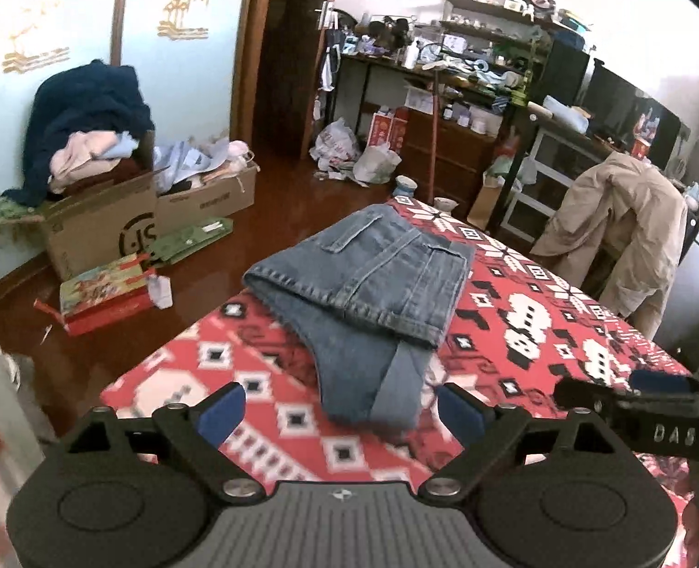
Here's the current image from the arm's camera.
Question: Estimate how far from the lens the spot at pixel (447, 73) is. Give it in cm. Return JSON.
Answer: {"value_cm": 148}

Question: Say the depth of the spot at pixel (262, 131). Give it in cm. Return JSON.
Answer: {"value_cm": 245}

Question: The spot at pixel (173, 35) and the spot at pixel (289, 106): which of them is farther from the lens? Return JSON.
Answer: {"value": "spot at pixel (289, 106)"}

